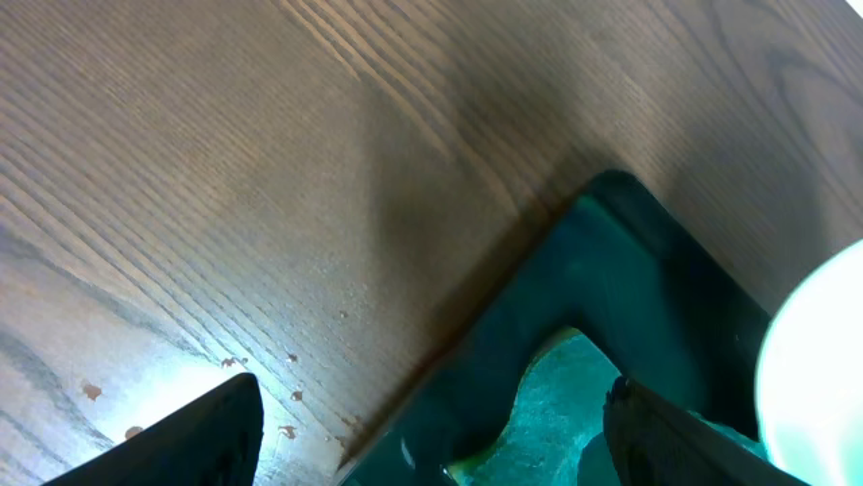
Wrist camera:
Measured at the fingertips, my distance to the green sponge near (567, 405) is 186mm.
